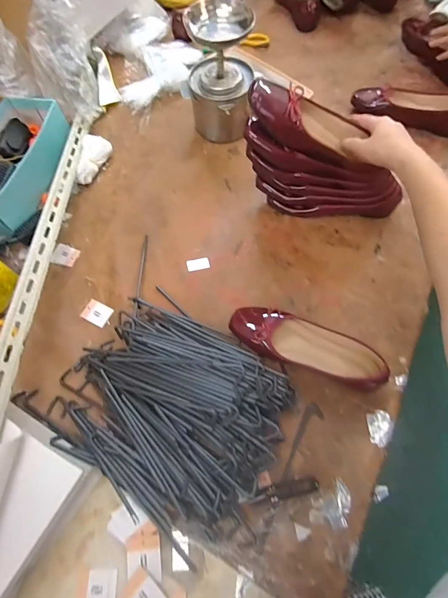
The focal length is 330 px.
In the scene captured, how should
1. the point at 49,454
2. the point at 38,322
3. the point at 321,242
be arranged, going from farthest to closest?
the point at 321,242 → the point at 38,322 → the point at 49,454

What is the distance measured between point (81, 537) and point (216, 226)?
1.787 ft

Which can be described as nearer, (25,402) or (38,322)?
(25,402)

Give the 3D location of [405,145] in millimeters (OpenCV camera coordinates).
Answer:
(237, -200, 432)

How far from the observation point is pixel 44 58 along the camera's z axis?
0.700 meters

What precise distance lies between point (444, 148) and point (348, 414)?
0.616 metres

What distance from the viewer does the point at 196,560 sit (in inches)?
16.43

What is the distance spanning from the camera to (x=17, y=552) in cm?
38.1

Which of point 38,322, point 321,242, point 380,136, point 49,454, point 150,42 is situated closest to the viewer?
point 49,454

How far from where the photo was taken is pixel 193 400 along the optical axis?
0.490m

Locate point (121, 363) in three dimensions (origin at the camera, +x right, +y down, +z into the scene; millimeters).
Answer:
(-164, 103, 528)

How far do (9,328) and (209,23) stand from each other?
63.3cm

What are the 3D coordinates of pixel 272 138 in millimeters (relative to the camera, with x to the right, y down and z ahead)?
(74, -247, 511)

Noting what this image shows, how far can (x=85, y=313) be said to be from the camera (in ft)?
1.964

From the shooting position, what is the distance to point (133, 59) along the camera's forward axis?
0.821 m

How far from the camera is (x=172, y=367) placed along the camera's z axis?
516mm

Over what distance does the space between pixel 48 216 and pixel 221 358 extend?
40.5cm

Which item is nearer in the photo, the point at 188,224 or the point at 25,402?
the point at 25,402

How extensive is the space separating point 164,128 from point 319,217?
16.75 inches

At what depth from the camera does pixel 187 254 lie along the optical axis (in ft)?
2.128

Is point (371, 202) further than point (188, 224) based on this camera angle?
No

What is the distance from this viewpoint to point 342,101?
0.811 m

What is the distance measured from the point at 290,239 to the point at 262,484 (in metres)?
0.426
